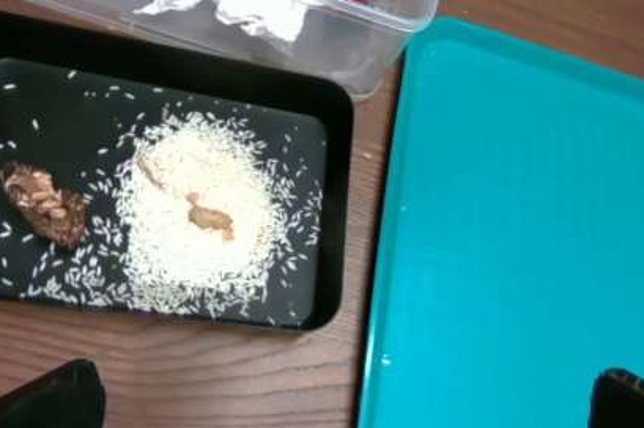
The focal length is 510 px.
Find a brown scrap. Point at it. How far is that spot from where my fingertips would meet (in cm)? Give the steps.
Where the fingertips would meet: at (344, 388), depth ≈ 9.5 cm
Brown scrap: at (44, 205), depth ≈ 30.9 cm
Ahead = object depth − fingertip depth = 30.9 − 9.5 = 21.4 cm
Right of the fingertips ≈ -18.5 cm
Down from the fingertips ≈ -3.5 cm
Distance = √(ahead² + right² + down²) = √(21.4² + (-18.5)² + (-3.5)²) = 28.5 cm
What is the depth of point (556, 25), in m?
0.53
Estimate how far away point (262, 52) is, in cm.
39.6
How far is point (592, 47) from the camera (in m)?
0.53
